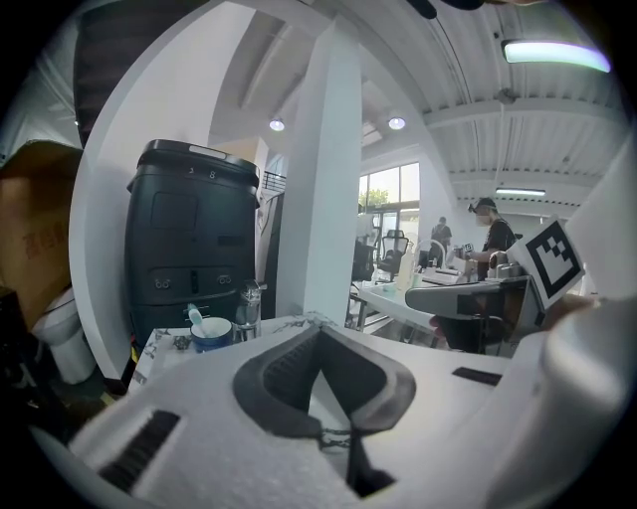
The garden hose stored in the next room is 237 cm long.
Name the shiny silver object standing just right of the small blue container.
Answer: A tap
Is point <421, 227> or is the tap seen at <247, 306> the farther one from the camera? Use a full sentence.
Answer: For point <421, 227> versus the tap seen at <247, 306>, the deeper object is point <421, 227>.
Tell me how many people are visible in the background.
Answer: Two people
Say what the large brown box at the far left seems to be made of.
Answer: It seems to be made of cardboard.
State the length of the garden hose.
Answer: 237 cm
